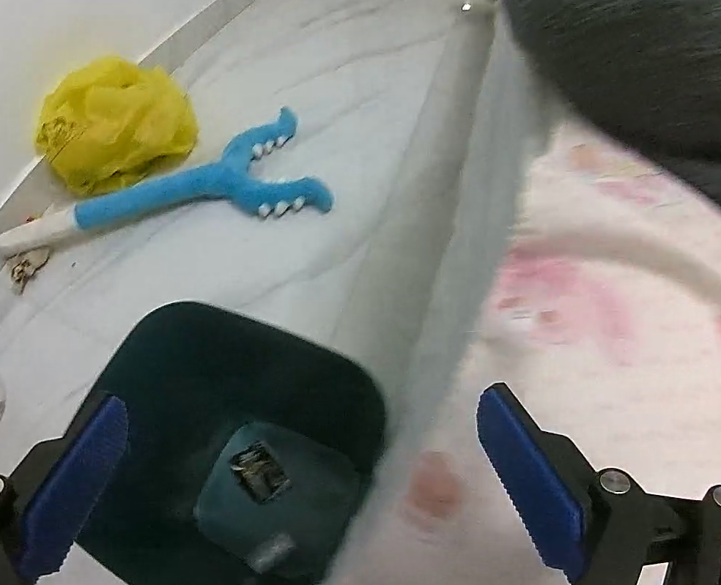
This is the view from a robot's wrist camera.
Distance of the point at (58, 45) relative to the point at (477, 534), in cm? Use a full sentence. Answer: The real-world distance between the point at (477, 534) and the point at (58, 45) is approximately 105.2 centimeters.
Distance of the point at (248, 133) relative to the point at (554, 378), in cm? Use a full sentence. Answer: The real-world distance between the point at (554, 378) and the point at (248, 133) is approximately 81.7 centimeters.
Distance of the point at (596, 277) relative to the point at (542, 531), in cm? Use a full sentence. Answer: The real-world distance between the point at (542, 531) and the point at (596, 277) is approximately 11.6 centimeters.
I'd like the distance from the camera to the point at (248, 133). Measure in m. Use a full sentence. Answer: The point at (248, 133) has a depth from the camera of 0.831 meters.
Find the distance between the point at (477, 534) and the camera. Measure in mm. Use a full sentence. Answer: The z-distance from the camera to the point at (477, 534) is 125 millimeters.
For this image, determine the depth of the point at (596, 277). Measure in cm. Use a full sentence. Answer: The camera sees the point at (596, 277) at a depth of 16.3 centimeters.
